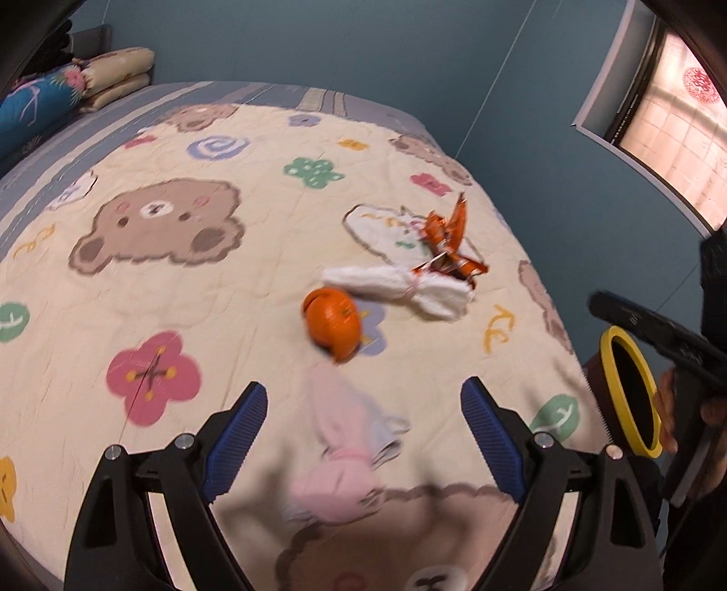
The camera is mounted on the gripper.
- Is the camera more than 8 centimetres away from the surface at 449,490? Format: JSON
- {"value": true}
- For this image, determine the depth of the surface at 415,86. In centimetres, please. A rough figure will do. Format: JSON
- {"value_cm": 119}
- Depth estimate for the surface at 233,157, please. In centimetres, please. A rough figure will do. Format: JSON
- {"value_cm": 37}
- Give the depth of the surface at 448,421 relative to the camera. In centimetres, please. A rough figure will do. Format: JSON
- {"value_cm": 21}
